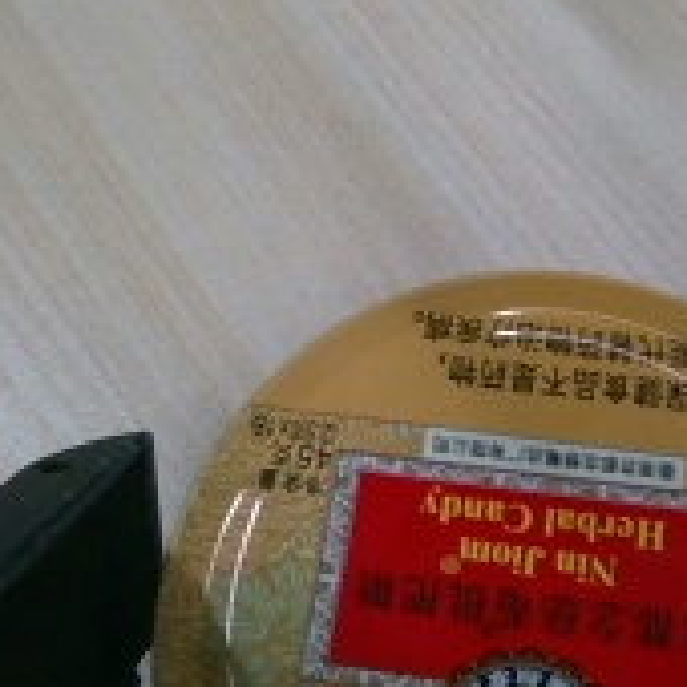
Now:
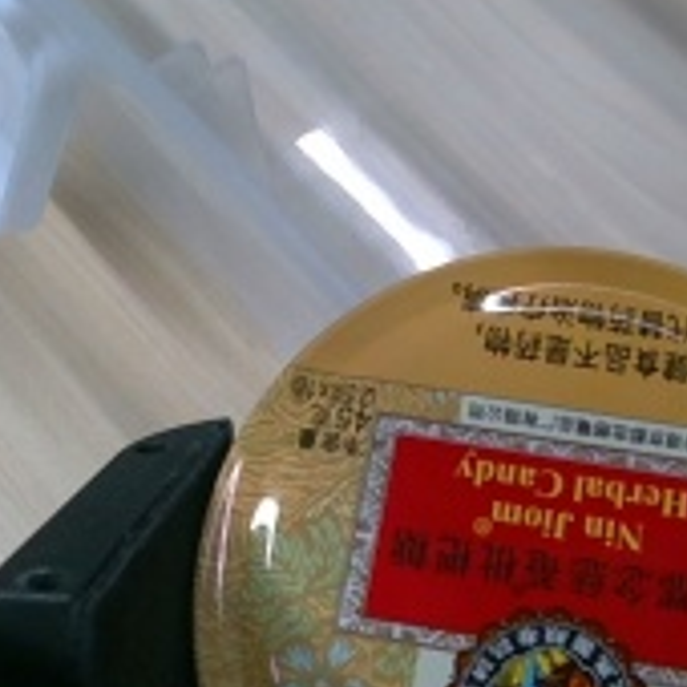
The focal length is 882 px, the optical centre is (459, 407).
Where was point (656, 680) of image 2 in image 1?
moved
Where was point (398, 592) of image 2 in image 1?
moved
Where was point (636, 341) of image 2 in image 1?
moved
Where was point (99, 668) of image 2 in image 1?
on the gripper
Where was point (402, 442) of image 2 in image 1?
moved
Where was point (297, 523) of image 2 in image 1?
moved
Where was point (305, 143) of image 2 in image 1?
out of view
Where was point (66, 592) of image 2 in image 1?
on the gripper
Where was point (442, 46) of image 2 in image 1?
out of view
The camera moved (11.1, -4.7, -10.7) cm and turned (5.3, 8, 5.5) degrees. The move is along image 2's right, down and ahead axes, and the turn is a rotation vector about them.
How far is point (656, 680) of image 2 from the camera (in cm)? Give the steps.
In image 1: it moved, so can't triangulate
Depth by eye: about 7.3 cm
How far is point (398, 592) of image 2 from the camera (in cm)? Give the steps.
In image 1: it moved, so can't triangulate
Depth by eye: about 7.5 cm
